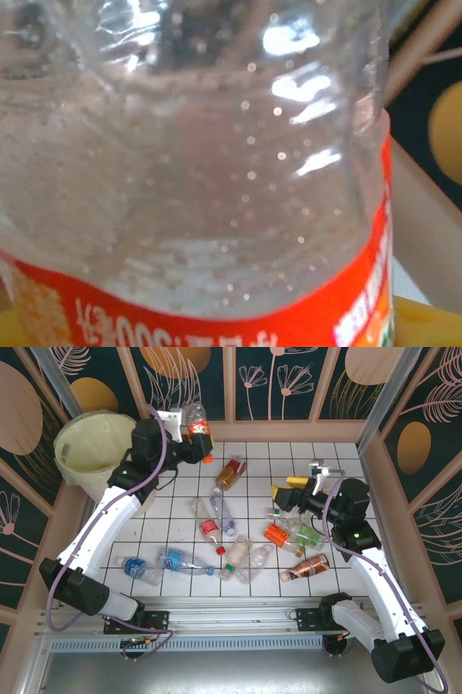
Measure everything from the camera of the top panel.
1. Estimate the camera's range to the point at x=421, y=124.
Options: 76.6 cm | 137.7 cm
76.6 cm
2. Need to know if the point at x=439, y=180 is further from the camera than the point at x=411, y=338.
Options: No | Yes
Yes
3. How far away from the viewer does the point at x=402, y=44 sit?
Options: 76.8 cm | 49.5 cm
76.8 cm
